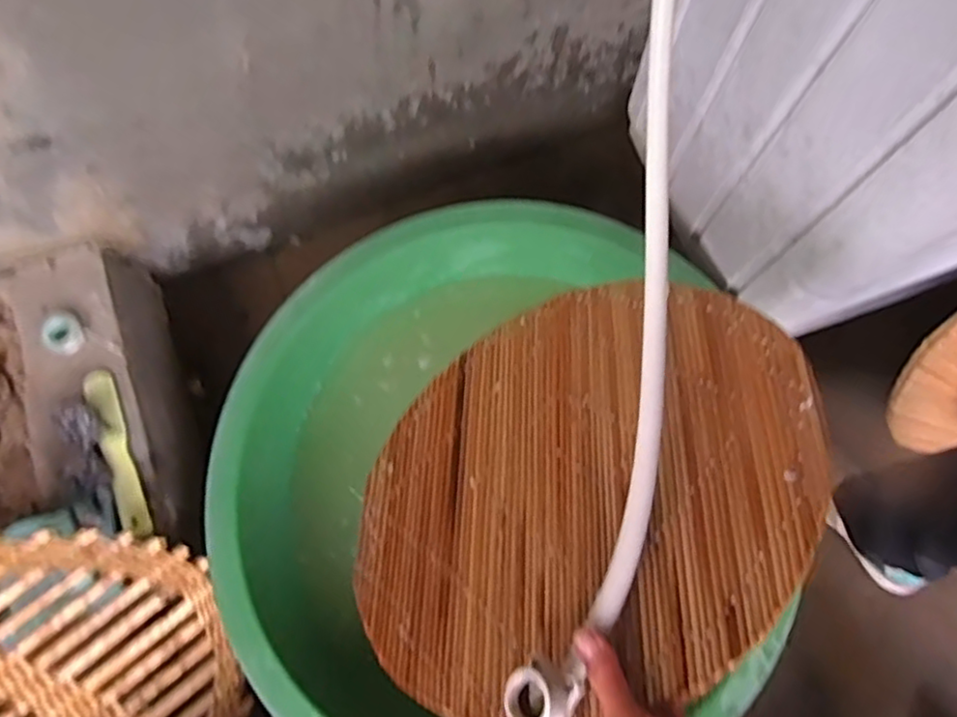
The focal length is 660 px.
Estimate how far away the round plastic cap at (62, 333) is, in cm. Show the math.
Edge pixels: (62, 310), (62, 355)
Physical size ≈ 5.7 cm
Size in the image = 355 - 310 = 45 px
Distance from the camera = focal length · physical size / size in the image = 660 · 5.7 / 45 = 83.6 cm
